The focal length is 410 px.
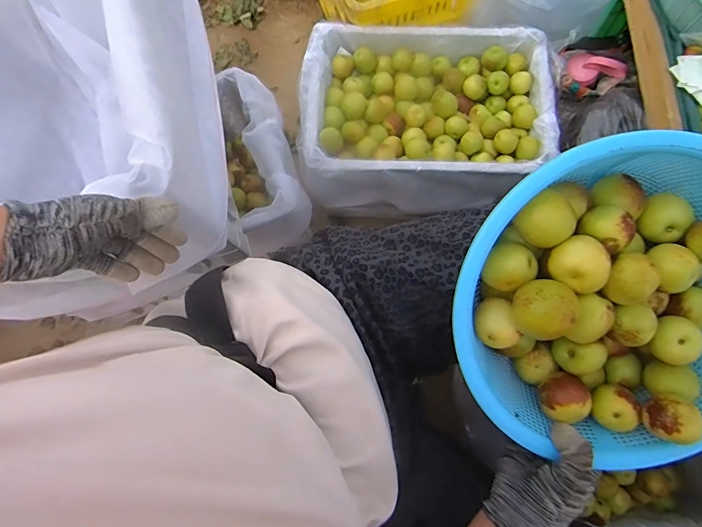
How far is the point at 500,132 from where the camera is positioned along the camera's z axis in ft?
2.365

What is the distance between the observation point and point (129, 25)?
47.1 centimetres

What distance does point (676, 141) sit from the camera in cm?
25.9

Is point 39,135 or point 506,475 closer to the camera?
point 506,475

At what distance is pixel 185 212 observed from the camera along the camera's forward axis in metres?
0.543

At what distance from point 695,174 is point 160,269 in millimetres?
490

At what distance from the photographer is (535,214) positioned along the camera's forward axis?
29.6 cm

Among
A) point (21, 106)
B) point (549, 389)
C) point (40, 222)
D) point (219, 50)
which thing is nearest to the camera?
point (40, 222)

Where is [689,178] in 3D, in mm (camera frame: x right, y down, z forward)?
(274, -69, 304)

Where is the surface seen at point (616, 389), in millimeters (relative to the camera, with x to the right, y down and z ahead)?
(232, 110, 333)

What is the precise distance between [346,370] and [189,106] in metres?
0.409

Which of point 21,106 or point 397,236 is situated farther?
point 21,106

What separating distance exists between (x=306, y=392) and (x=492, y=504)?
0.618 feet

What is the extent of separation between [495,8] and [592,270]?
2.458 feet

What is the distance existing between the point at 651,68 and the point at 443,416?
1.998ft

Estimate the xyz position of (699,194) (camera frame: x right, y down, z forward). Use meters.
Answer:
(0.286, -0.056, 0.306)

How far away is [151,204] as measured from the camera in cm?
34.2

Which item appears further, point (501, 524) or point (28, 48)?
point (28, 48)

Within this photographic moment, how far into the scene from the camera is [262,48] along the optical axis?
1.048 m

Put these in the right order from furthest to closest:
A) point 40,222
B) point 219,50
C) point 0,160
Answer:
point 219,50
point 0,160
point 40,222

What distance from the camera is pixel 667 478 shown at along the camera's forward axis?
53.5 cm

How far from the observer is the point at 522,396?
1.187 feet

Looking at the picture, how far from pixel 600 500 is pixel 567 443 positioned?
0.357 meters
